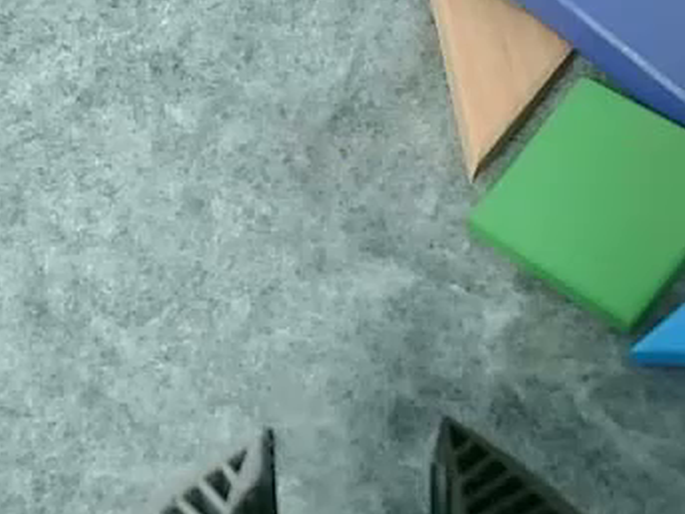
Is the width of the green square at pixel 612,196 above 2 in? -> no
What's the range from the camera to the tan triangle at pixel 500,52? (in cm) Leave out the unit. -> 16.5
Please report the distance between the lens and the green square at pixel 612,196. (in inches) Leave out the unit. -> 5.8
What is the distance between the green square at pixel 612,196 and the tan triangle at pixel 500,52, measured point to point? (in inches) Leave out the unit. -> 1.4
